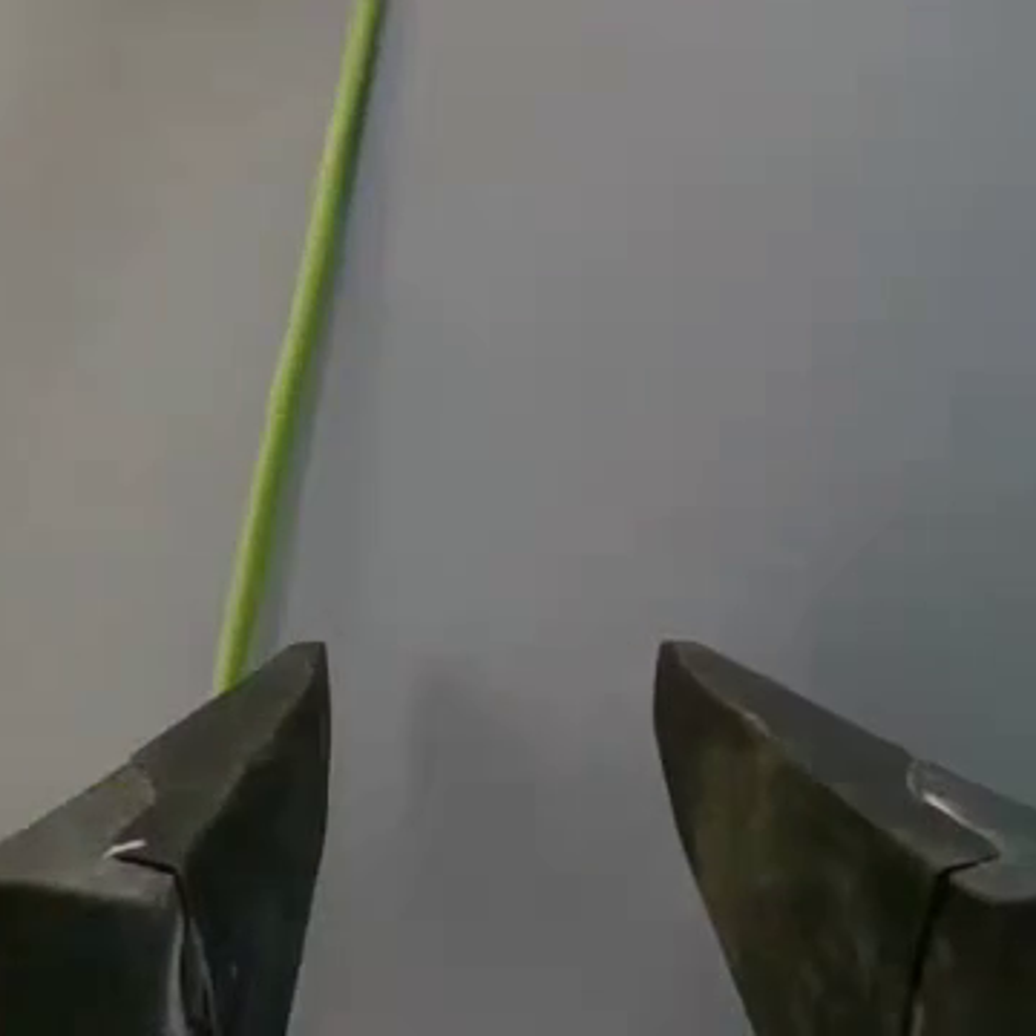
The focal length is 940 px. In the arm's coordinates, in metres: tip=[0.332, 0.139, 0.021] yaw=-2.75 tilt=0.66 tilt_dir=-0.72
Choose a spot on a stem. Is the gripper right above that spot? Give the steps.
Stem: pixel (297, 343)
Going straight down, the gripper lands at: (536, 700)
Error right in the image ≈ -0.037 m
Error up in the image ≈ 0.059 m
Image right, in the arm's axes = (cos(yaw), sin(yaw)) = (cos(-2.75), sin(-2.75)) = (-0.924, -0.382)
Image up, in the arm's axes = (-sin(yaw), cos(yaw)) = (0.382, -0.924)
Move = error right * image right + error up * image up = -0.037 * (-0.924, -0.382) + 0.059 * (0.382, -0.924) = (0.057, -0.040) m
Target = tip + move = (0.332, 0.139) + (0.057, -0.040) = (0.389, 0.099) m
Distance to move = sqrt(0.057^2 + (-0.040)^2) = 0.070 m
Lined up (within 0.02 m)? 0.070 >= 0.02, so no
